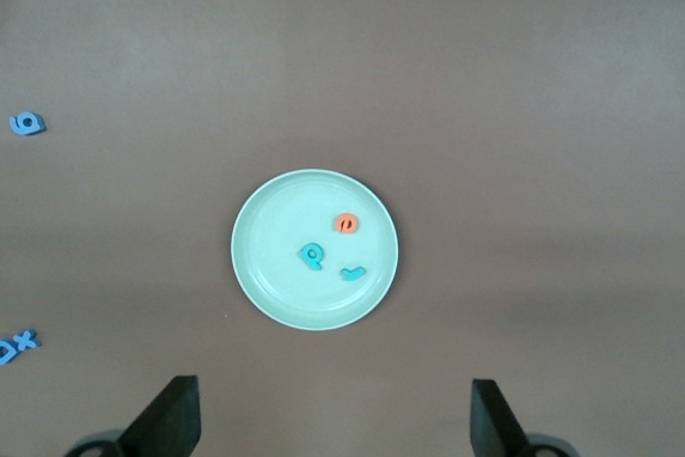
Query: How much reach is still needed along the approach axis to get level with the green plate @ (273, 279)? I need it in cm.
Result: 41.0
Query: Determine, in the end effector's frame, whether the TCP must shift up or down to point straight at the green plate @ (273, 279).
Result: down
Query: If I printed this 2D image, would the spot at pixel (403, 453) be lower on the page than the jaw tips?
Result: yes
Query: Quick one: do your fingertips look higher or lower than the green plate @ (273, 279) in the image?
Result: lower
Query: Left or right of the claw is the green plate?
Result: left
